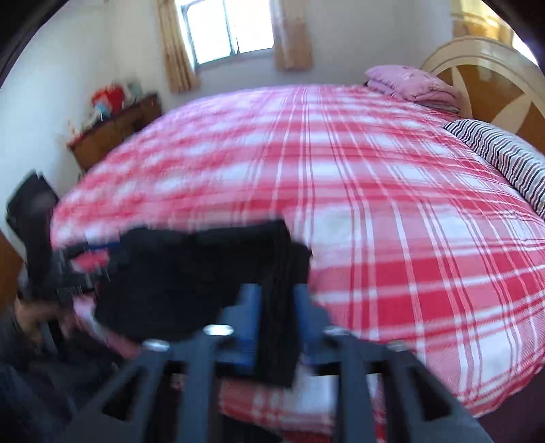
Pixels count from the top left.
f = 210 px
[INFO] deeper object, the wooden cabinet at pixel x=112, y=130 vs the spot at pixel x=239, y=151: the wooden cabinet at pixel x=112, y=130
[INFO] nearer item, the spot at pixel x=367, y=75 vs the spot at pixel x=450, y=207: the spot at pixel x=450, y=207
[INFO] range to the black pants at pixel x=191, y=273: 20 centimetres
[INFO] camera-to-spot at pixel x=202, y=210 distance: 32 centimetres
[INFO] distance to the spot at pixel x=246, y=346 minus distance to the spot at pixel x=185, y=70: -158 centimetres
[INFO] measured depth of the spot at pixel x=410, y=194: 26 centimetres
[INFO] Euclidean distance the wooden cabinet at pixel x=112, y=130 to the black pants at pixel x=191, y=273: 223 centimetres
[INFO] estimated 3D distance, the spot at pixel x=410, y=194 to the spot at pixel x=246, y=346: 30 centimetres
